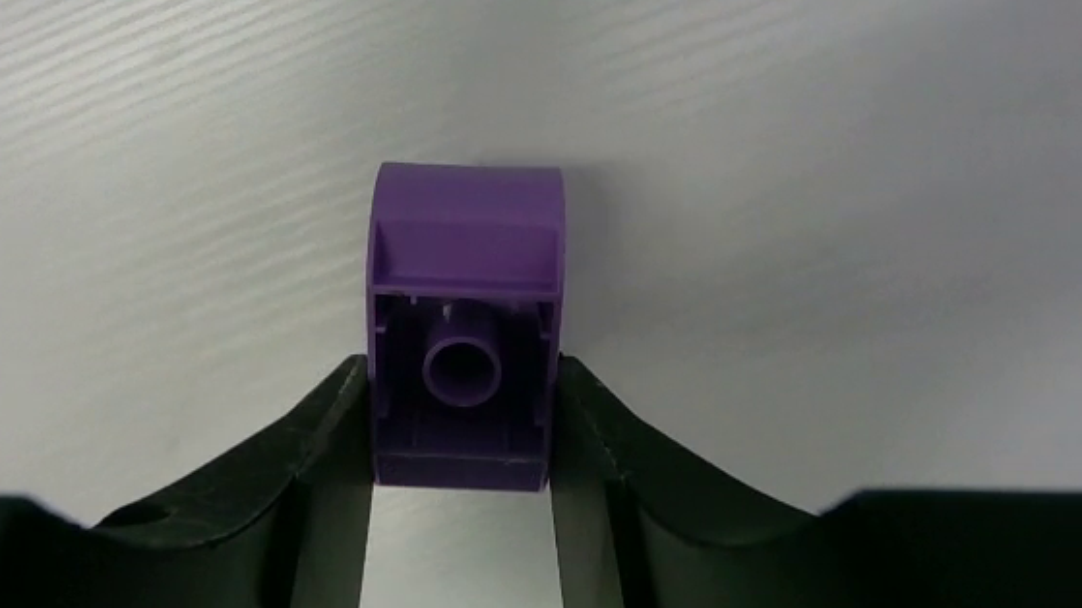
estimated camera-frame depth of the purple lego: 12 centimeters
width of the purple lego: 3 centimeters
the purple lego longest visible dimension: 5 centimeters
